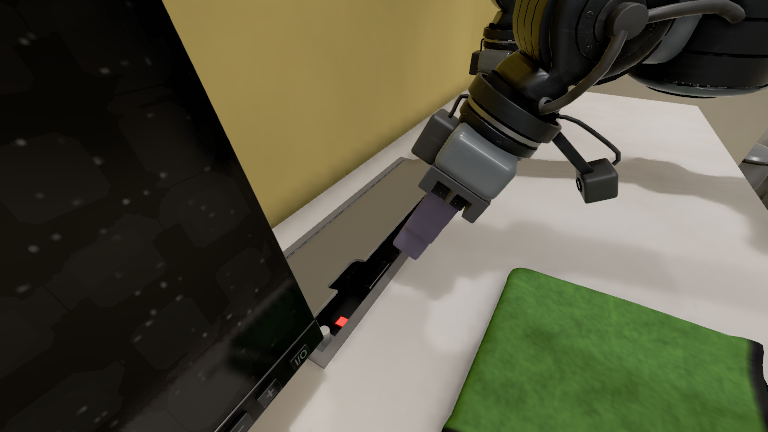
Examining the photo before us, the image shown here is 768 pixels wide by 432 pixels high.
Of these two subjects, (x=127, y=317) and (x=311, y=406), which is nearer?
(x=127, y=317)

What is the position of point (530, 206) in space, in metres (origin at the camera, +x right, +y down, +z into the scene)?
(0.222, -0.014, 0.472)

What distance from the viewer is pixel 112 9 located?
10.2 cm

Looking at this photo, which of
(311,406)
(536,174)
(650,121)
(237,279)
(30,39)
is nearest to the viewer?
(30,39)

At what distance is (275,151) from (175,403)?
320mm

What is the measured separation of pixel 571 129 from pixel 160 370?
83.6cm

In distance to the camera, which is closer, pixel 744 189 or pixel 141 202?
pixel 141 202

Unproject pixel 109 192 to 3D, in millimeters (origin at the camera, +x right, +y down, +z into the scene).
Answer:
(-92, -8, 105)

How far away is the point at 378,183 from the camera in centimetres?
51.9

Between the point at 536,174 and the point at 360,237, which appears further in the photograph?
the point at 536,174

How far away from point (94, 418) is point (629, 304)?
38.1 cm

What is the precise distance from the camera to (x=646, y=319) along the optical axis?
0.28m

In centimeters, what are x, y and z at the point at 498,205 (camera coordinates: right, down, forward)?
(17.4, -1.6, 47.4)

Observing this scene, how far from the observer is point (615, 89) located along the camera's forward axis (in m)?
1.15

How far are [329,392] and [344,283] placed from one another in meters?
0.22

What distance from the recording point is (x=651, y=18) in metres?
0.15

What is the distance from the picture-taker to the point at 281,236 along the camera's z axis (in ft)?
1.36

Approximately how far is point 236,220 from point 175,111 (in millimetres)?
50

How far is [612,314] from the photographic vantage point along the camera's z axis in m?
0.29

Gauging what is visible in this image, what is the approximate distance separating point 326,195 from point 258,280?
34.8 cm

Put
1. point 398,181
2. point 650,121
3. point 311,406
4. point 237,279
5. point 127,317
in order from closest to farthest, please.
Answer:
1. point 127,317
2. point 237,279
3. point 311,406
4. point 398,181
5. point 650,121

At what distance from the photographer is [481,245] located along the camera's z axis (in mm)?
402

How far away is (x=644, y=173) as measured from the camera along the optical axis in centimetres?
55.4
